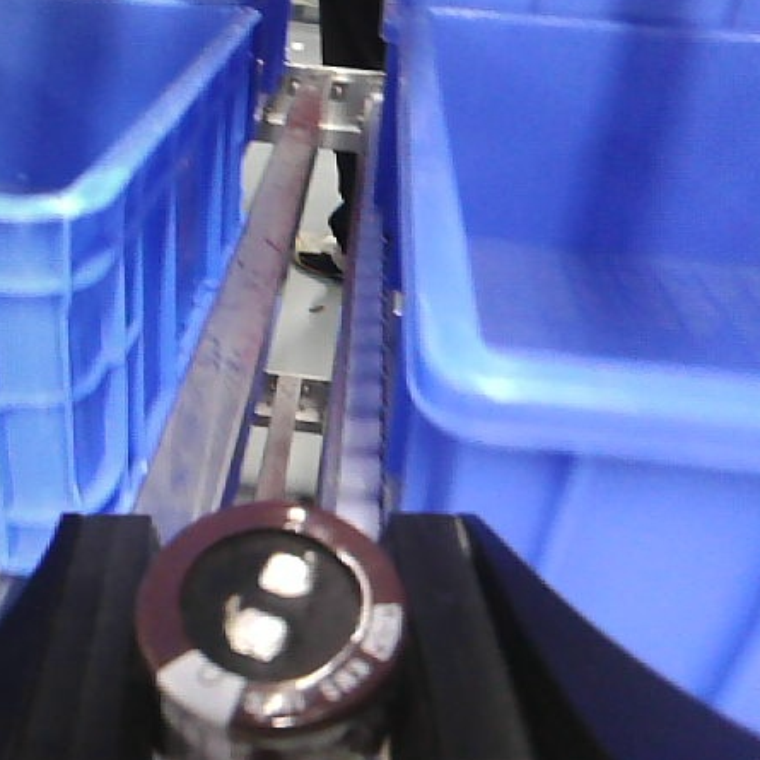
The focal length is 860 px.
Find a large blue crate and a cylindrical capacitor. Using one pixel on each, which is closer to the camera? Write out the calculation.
Large blue crate: pixel (12, 407), depth ≈ 30.8 cm
Cylindrical capacitor: pixel (270, 617), depth ≈ 8.7 cm
Comparison: 8.7 < 30.8
Answer: cylindrical capacitor
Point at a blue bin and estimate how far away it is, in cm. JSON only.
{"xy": [607, 386], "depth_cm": 20.4}
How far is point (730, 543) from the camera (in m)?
0.234
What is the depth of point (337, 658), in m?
0.082
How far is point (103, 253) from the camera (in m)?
0.301
